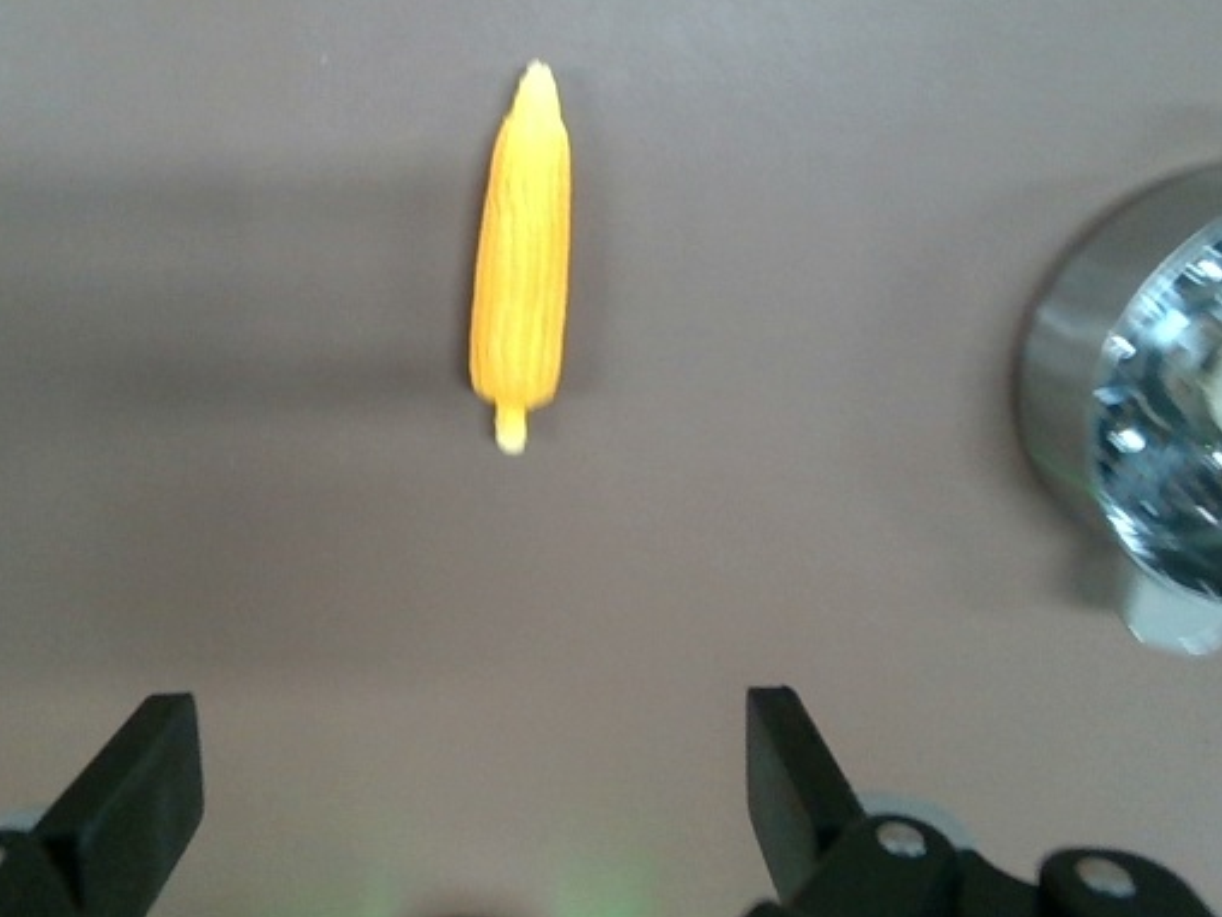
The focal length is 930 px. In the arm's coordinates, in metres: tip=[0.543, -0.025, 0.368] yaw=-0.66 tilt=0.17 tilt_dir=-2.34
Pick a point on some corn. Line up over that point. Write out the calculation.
Corn: at (523, 239)
Where the gripper would land: (522, 293)
Offset right in the picture ≈ 0.001 m
Offset up in the picture ≈ 0.028 m
Picture right, in the arm's axes = (cos(yaw), sin(yaw)) = (cos(-0.66), sin(-0.66)) = (0.790, -0.613)
Picture up, in the arm's axes = (-sin(yaw), cos(yaw)) = (0.613, 0.790)
Move = offset right × picture right + offset up × picture up = 0.001 × (0.790, -0.613) + 0.028 × (0.613, 0.790) = (0.018, 0.022) m
Goal = tip + move = (0.543, -0.025) + (0.018, 0.022) = (0.561, -0.003) m
Length of the move = √(0.018² + 0.022²) = 0.028 m
Lined up already (within 0.02 m)? 0.028 ≥ 0.02, so no
